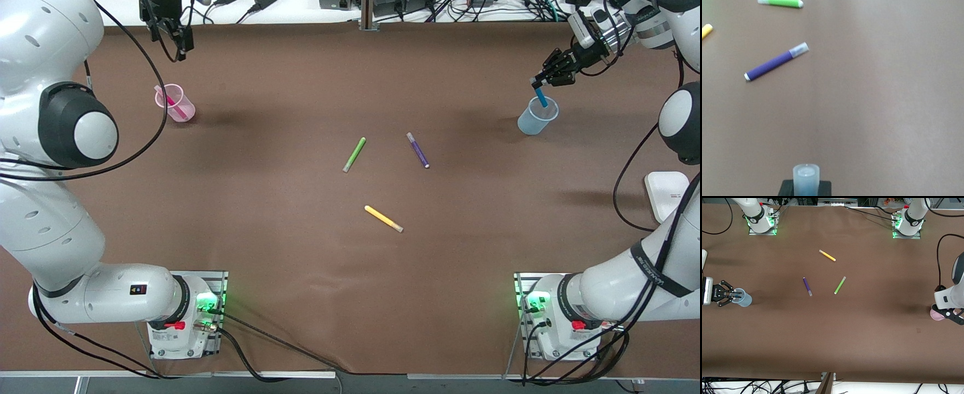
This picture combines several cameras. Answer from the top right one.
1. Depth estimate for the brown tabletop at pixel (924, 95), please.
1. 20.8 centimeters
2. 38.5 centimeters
2.
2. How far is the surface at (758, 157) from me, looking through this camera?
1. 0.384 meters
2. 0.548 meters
1.
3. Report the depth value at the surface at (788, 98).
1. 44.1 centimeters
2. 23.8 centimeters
1.
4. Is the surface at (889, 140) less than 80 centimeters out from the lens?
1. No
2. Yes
2.
